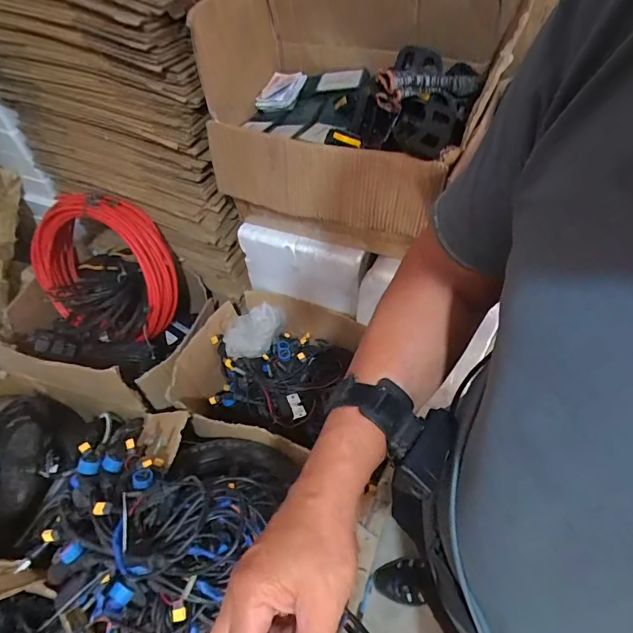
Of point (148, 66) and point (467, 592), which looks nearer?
point (467, 592)

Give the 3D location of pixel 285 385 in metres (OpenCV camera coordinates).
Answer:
(-0.075, 0.166, 1.062)

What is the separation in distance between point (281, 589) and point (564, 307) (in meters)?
0.23

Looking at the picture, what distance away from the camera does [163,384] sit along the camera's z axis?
3.371 feet

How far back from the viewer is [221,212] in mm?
974

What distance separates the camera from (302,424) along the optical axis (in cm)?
101.1

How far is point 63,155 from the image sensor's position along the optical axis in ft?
3.31

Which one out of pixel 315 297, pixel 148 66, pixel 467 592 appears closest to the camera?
pixel 467 592

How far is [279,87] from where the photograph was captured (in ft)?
2.96

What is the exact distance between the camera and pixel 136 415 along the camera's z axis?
3.349 ft

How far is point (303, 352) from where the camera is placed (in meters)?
1.12

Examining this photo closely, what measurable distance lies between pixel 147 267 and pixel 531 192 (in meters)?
0.93

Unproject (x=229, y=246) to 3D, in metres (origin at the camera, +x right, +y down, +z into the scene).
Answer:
(-0.204, -0.165, 1.036)

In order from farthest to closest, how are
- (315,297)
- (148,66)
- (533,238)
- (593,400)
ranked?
(315,297) > (148,66) > (533,238) > (593,400)

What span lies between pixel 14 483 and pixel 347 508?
2.974 feet

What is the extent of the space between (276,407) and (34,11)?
2.892 ft

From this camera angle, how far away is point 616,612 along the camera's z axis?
204mm

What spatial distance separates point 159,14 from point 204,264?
21.37 inches

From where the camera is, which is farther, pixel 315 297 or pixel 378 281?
pixel 315 297

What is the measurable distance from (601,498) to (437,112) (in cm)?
62.3

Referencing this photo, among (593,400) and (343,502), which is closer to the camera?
(593,400)

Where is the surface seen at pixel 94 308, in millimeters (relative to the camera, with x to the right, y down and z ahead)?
(-512, -19, 1020)

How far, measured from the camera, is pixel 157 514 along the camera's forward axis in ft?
2.24
